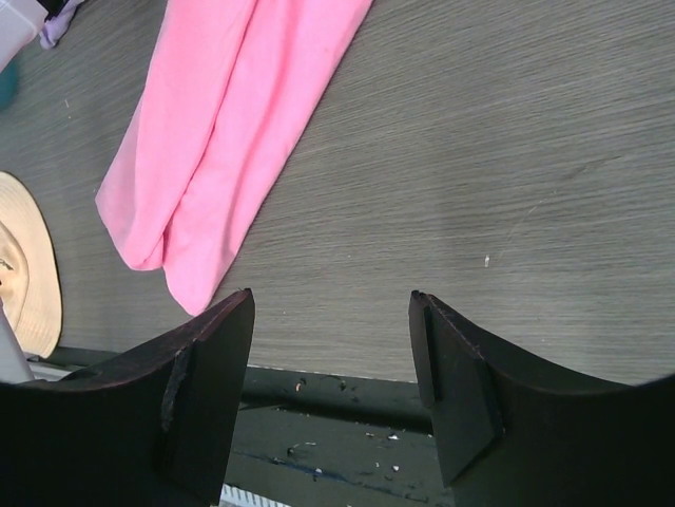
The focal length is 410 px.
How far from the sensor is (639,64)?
0.230 meters

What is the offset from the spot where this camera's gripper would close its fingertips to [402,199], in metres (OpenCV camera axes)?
(0.051, -0.059, 0.165)

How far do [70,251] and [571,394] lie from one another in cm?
66.8

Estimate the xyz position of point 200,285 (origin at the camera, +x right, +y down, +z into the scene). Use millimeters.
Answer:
(-142, 34, 423)

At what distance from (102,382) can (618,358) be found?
28.9cm

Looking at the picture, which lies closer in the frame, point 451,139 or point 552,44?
point 552,44

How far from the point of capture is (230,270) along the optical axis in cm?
41.9

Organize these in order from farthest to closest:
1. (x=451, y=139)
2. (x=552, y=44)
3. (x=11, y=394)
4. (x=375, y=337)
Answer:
(x=375, y=337)
(x=451, y=139)
(x=552, y=44)
(x=11, y=394)

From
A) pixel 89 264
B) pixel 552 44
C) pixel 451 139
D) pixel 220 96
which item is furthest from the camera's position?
pixel 89 264

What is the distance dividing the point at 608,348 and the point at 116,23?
558 mm

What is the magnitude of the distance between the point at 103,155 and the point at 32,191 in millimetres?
199

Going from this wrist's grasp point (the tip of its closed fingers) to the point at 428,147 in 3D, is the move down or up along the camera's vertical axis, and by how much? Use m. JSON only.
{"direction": "up", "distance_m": 0.094}

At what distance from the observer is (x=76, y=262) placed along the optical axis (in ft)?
1.878

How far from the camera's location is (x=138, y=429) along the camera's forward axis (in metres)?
0.067

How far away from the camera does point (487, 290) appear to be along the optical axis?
29.1cm

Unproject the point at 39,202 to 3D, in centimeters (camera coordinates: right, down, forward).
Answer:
(-44.1, -7.5, 60.1)

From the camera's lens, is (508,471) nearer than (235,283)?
Yes

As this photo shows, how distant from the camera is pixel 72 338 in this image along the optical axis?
612 mm

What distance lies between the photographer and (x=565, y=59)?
24.7cm

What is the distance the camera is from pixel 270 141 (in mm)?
350

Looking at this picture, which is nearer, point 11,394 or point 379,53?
point 11,394

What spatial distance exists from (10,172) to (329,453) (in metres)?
0.642

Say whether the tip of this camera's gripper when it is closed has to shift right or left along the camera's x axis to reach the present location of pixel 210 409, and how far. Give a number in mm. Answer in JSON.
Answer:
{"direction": "left", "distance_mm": 29}

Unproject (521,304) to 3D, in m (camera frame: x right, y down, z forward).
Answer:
(0.125, 0.035, 0.281)

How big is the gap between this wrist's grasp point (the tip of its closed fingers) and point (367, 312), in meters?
0.199

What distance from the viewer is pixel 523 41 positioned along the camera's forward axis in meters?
0.257

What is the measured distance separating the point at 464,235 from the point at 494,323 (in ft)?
0.217
